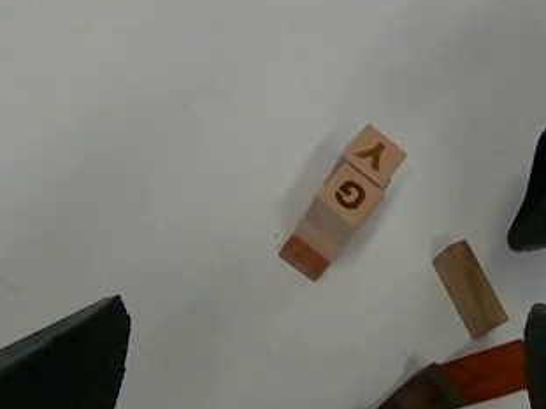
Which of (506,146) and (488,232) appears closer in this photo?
(488,232)

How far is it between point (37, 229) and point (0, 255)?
25mm

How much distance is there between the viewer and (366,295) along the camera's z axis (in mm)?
442

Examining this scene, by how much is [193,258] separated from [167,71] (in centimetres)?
13.9

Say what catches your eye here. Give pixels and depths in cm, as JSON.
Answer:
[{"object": "wood block tower", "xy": [341, 204], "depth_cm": 38.3}]

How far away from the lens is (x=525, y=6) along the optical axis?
0.579m

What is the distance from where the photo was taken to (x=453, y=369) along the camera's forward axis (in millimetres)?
423

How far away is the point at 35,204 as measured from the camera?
1.412 ft

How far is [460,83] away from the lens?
0.531 meters

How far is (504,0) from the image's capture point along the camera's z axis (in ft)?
1.893

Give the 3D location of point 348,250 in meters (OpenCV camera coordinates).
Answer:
(0.051, 0.030, 0.453)

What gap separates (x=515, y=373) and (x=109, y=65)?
0.332m

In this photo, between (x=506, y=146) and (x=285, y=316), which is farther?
(x=506, y=146)

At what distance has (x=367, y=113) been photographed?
0.502 metres

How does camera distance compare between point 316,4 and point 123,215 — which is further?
point 316,4

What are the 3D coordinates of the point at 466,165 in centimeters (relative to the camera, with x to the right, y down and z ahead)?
(14.3, -2.9, 49.9)

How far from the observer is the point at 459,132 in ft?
1.673

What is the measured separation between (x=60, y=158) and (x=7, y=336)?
0.376ft
